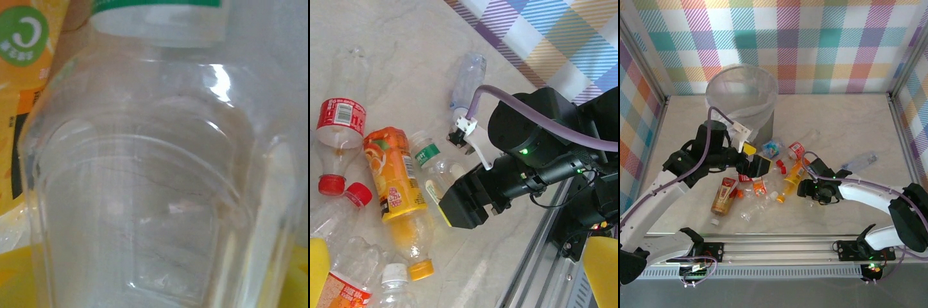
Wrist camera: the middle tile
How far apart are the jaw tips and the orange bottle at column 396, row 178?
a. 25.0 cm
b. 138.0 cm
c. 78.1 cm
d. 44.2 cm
a
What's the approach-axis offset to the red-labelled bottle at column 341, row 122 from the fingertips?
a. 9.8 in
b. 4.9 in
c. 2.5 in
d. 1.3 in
a
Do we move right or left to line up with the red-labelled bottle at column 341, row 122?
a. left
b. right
a
